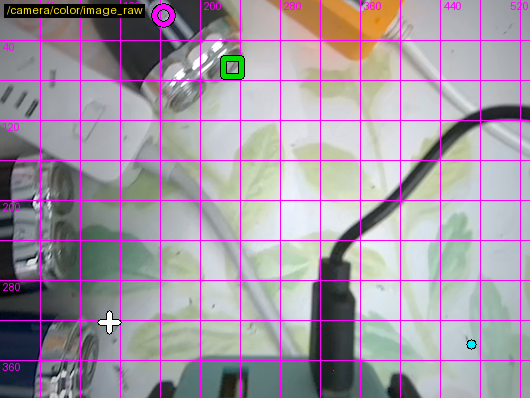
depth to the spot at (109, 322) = 22.3 cm
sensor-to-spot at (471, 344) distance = 23.6 cm
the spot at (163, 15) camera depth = 20.4 cm
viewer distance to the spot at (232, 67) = 22.3 cm
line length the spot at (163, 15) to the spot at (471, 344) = 21.3 cm
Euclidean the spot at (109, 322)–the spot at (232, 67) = 12.8 cm
